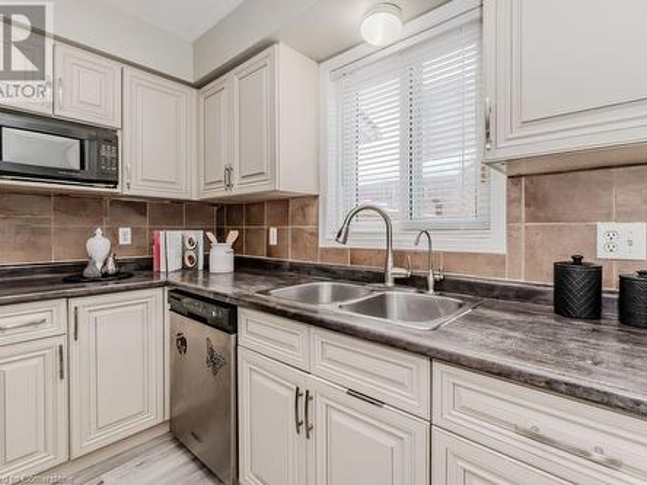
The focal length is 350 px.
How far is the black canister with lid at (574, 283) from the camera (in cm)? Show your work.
Edges: (577, 254), (577, 318)
Physical span ≈ 19.5 cm
Span in pixels = 318 - 254 = 64 px
Distance = focal length × physical span / span in pixels = 350 × 19.5 / 64 = 106.6 cm
